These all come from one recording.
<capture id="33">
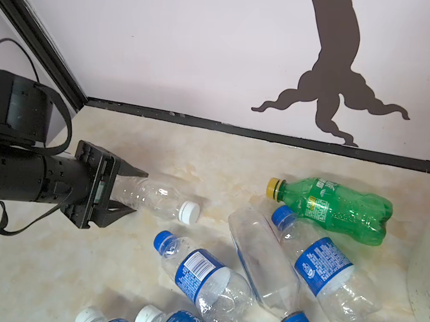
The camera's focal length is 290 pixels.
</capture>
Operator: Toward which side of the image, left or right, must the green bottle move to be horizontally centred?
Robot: left
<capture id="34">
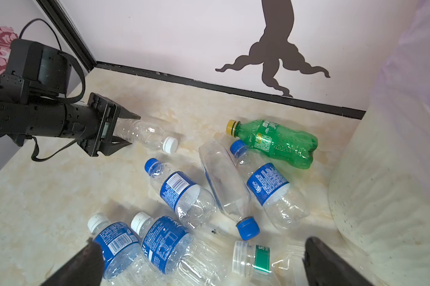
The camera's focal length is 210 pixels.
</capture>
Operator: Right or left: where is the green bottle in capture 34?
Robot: right
